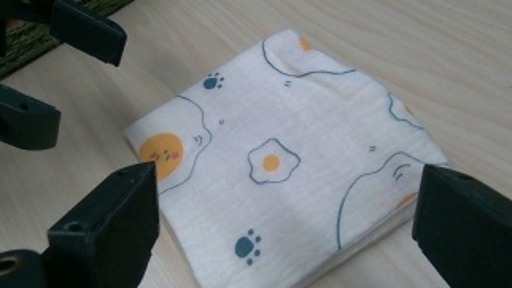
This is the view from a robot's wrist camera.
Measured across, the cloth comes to 146 mm.
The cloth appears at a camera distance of 202 mm.
